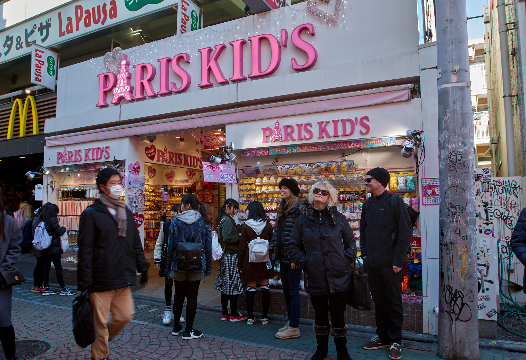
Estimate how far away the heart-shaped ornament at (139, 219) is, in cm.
822.7
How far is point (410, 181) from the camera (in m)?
5.59
